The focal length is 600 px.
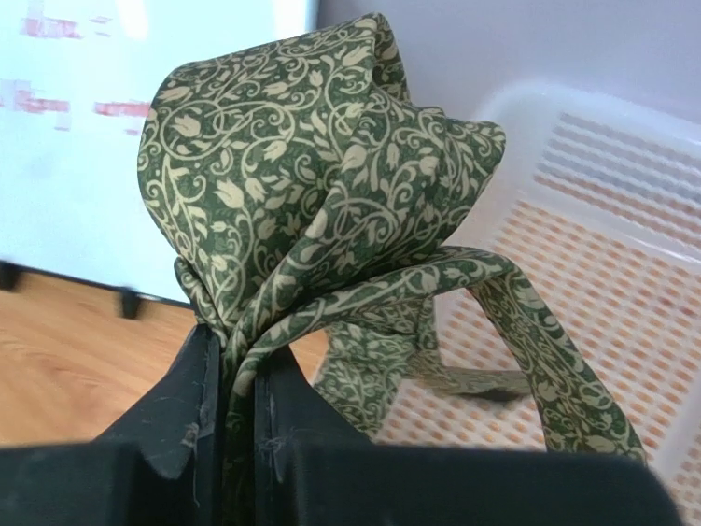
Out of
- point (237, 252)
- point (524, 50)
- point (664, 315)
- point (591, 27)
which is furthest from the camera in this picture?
point (664, 315)

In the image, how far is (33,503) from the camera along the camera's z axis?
0.098 feet

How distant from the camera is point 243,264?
11.1 centimetres

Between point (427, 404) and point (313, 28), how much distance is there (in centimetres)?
30.3

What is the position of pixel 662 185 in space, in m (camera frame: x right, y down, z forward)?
(0.232, -0.059, 0.504)

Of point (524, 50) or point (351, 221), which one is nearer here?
point (351, 221)

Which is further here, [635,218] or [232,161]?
[635,218]

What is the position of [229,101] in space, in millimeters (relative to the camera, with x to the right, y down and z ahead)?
(-26, -35, 127)

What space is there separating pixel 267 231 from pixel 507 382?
41.3cm

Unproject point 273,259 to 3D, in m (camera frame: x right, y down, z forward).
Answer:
(-0.015, -0.001, 0.114)

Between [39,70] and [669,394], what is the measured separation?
57.5cm

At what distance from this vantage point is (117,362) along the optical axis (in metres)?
0.54

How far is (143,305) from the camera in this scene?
557 mm

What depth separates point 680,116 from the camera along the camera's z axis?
0.47 metres

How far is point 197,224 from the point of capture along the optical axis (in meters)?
0.11

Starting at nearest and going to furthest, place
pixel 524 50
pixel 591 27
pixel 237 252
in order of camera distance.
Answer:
pixel 237 252 < pixel 591 27 < pixel 524 50

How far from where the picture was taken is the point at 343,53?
0.434ft

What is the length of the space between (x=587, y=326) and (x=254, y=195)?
1.499ft

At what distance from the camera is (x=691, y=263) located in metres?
0.53

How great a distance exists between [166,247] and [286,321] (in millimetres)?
438

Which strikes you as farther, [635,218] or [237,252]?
[635,218]

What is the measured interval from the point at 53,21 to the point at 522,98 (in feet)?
1.27

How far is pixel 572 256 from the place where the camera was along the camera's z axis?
1.764ft
